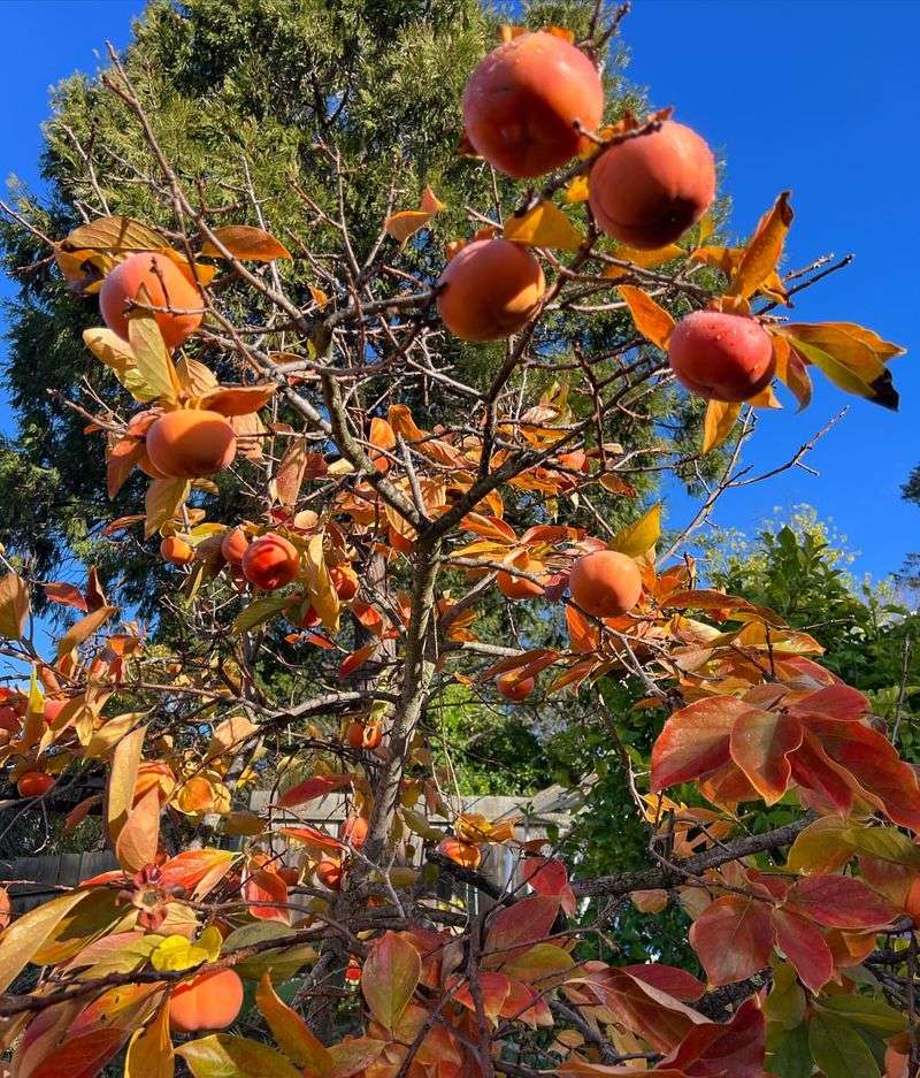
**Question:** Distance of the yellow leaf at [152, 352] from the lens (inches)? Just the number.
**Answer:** 30.8

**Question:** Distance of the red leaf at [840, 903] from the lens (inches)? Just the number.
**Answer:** 31.4

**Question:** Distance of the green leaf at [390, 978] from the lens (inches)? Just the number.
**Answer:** 30.1

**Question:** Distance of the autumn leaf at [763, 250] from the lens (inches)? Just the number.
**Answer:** 27.3

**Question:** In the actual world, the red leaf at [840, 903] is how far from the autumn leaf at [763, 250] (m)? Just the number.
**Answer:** 0.459

